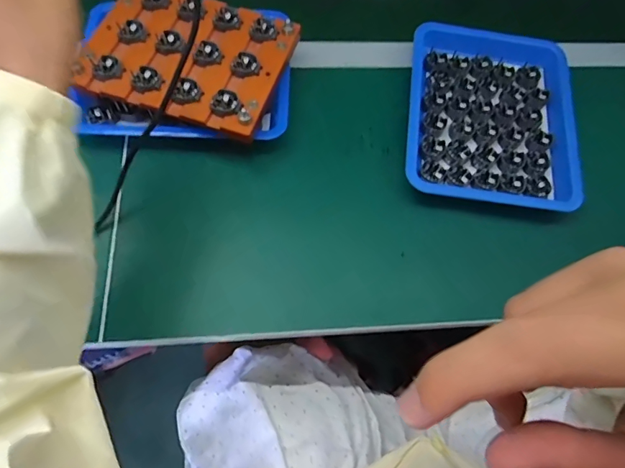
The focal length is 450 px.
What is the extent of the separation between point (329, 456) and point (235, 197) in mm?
286

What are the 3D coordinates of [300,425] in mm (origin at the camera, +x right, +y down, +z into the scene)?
(-13, 209, 495)

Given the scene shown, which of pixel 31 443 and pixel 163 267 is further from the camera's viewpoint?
pixel 163 267

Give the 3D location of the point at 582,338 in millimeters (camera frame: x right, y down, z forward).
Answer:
(70, 27, 114)

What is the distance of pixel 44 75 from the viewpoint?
265 mm

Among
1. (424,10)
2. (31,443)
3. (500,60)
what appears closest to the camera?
(31,443)

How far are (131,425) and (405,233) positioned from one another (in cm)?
79.6

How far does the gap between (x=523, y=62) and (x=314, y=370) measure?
1.421ft

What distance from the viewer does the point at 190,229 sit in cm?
47.8

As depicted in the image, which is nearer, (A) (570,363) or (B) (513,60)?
(A) (570,363)

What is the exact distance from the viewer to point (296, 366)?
533 millimetres

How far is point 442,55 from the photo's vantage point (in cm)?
49.9

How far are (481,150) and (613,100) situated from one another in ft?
1.122

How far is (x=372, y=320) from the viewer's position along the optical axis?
0.467 metres

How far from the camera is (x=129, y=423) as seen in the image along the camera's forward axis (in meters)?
0.960

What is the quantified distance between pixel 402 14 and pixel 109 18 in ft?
3.746

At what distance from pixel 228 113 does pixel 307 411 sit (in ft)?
1.089

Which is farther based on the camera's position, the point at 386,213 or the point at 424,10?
the point at 424,10

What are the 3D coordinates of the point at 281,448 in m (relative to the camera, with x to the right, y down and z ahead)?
(-0.031, 0.220, 0.466)

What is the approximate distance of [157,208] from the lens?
1.542 ft

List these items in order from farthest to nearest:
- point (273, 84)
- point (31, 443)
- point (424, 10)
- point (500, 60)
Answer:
point (424, 10), point (500, 60), point (273, 84), point (31, 443)

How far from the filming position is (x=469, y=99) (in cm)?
48.0

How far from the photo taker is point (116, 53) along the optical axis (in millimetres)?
437
